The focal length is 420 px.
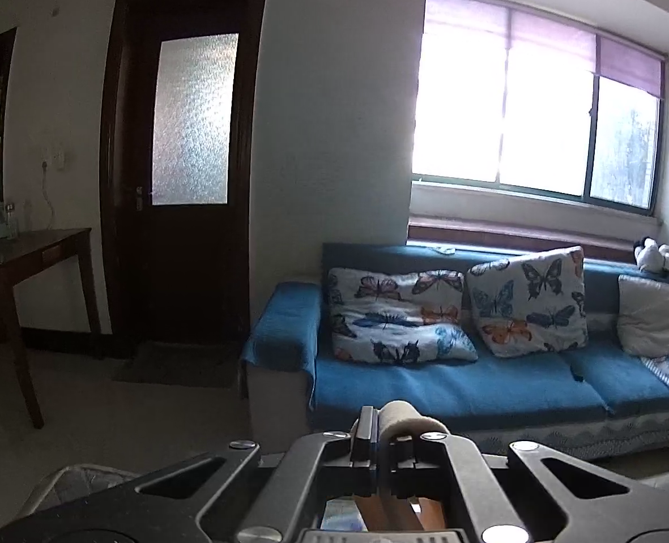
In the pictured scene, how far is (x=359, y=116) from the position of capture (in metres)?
1.96

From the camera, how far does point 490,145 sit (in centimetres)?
263.9

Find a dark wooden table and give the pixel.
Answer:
(1, 279)

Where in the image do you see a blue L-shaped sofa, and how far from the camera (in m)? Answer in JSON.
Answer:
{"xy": [454, 387], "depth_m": 1.460}

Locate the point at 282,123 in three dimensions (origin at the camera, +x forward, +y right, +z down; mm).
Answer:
(1964, -264, -726)

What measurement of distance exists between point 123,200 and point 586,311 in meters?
2.67

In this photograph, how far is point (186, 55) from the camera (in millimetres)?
2141

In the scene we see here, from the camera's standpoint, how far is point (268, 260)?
6.991 ft

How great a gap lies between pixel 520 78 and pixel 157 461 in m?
3.06

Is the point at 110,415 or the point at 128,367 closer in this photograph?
the point at 110,415

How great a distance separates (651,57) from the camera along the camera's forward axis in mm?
2309

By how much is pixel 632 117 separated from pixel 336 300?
2.71 metres

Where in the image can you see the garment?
(406, 418)

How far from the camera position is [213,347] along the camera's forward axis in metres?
2.43

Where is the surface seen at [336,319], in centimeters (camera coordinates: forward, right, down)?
(179.6, 0.9, 20.3)

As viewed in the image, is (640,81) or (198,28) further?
(640,81)

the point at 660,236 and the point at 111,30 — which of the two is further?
the point at 660,236

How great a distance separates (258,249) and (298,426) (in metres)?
1.02

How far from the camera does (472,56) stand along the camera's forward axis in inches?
96.83

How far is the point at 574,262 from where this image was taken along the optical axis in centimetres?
185.6
